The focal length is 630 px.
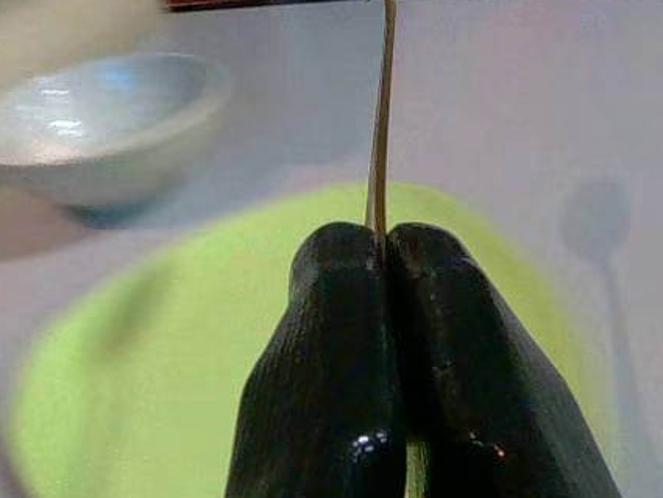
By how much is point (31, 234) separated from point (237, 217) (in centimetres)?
13.0

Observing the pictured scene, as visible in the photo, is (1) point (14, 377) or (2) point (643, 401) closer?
(2) point (643, 401)

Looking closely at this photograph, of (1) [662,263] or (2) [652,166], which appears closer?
(1) [662,263]

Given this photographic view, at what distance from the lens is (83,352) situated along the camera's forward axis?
10.49 inches

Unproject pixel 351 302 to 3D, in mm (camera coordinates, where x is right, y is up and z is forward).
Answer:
(2, -6, 71)

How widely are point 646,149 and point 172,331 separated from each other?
0.899 ft

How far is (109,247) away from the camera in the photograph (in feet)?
1.124

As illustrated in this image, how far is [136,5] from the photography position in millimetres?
732

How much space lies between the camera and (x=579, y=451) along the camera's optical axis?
0.062 meters

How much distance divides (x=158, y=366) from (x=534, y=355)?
214mm

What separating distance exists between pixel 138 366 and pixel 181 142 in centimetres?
12.8

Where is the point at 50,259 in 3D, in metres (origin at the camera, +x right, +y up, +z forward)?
(-0.152, -0.006, 0.341)

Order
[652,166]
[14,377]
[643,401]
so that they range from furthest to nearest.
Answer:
[652,166] → [14,377] → [643,401]

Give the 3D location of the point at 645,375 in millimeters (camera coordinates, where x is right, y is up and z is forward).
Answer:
(112, -45, 230)

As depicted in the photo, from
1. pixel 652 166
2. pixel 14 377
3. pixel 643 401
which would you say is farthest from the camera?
pixel 652 166

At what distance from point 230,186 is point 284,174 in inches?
1.32

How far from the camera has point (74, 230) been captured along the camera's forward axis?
363mm

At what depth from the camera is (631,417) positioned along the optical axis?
0.218 meters

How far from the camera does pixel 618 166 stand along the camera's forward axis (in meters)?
0.343

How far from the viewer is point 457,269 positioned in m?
0.079

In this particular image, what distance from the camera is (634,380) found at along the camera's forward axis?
22.9cm

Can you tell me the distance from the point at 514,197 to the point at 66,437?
0.235 m

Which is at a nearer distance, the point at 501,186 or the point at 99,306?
the point at 99,306
